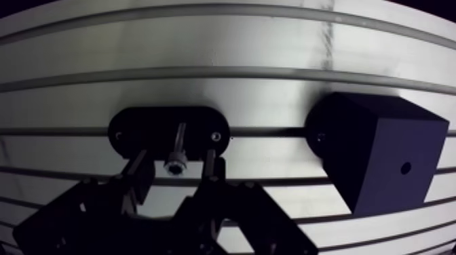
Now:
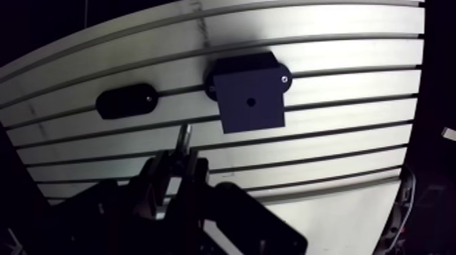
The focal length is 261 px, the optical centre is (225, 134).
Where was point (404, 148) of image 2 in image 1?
out of view
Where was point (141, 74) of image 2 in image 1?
[205, 91]
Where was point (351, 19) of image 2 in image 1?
out of view
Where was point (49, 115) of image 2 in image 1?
[23, 128]
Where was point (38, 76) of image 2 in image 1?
[17, 60]
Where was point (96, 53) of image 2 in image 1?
[129, 37]
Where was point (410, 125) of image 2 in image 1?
out of view
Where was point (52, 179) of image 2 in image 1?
[15, 221]
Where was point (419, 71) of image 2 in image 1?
out of view
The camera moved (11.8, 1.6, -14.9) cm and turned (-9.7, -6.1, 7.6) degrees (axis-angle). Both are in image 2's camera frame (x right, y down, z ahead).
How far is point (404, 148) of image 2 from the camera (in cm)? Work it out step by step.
Match in image 1: out of view, so can't triangulate
Estimated depth ≈ 39.7 cm
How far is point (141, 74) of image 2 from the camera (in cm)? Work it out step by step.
Match in image 1: (205, 91)
Lens distortion: too large to triangulate
Estimated depth ≈ 35.0 cm
